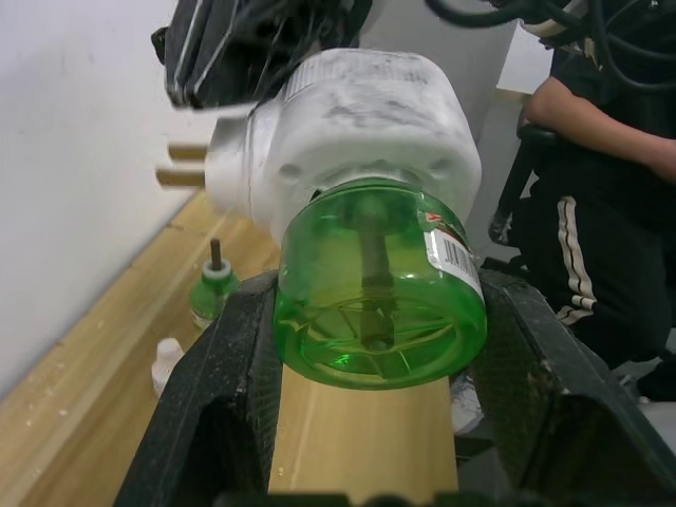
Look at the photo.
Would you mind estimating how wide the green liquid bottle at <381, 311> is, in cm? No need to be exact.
4cm

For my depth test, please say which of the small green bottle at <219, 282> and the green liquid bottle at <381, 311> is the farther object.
The small green bottle

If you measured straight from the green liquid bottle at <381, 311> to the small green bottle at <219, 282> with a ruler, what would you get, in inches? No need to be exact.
10in

